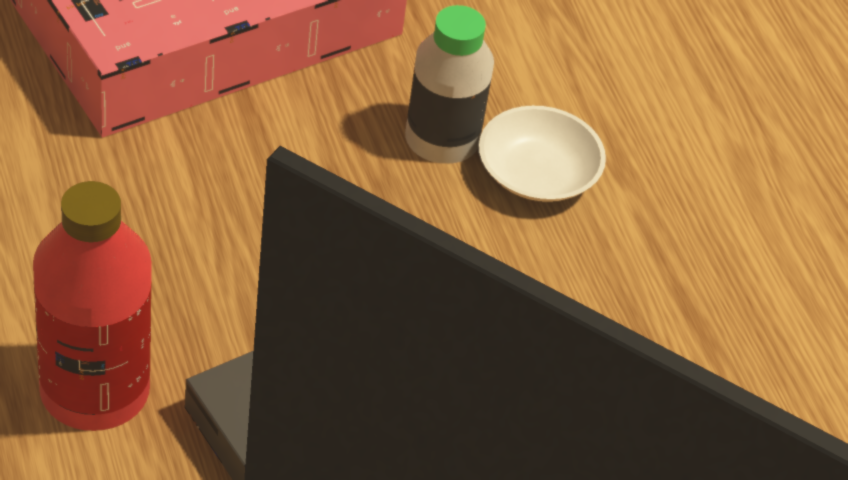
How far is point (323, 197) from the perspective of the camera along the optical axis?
2.357ft

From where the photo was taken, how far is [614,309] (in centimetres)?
127.0

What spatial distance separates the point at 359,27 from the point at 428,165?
0.361 ft

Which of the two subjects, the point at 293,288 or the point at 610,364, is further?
the point at 293,288

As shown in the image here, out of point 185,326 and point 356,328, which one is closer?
point 356,328

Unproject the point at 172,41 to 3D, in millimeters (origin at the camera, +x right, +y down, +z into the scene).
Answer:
(-153, -121, 1301)

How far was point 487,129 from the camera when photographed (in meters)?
1.330

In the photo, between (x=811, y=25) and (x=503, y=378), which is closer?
(x=503, y=378)

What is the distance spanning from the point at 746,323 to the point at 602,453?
22.21 inches

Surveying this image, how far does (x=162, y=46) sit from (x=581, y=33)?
29.3 centimetres

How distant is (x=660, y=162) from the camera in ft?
4.441

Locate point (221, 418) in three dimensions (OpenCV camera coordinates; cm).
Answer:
(-10.9, 9.6, 115.4)

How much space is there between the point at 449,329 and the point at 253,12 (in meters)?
0.632

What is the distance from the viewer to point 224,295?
49.08 inches

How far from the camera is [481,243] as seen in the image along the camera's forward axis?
1.294 m

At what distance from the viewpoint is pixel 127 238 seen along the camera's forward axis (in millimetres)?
1100

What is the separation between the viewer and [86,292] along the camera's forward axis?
109.2 centimetres

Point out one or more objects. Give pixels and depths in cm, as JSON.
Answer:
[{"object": "bottle", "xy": [93, 312], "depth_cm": 109.7}]
